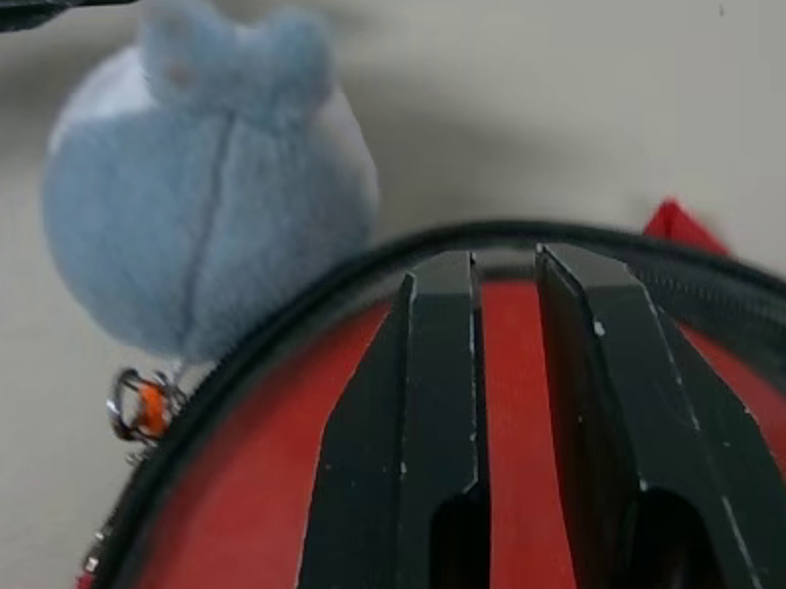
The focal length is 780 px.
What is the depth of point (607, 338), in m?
0.073
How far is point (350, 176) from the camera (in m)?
0.163
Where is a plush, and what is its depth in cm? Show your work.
Position in the image: (210, 168)
Endpoints: (117, 54), (299, 288)
Apparent size = √((299 − 117)² + (288 − 54)²) = 296 px
True size ≈ 6.0 cm
Depth = focal length × true size / apparent size = 780 × 6.0 / 296 = 15.8 cm
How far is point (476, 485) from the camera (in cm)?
6.0
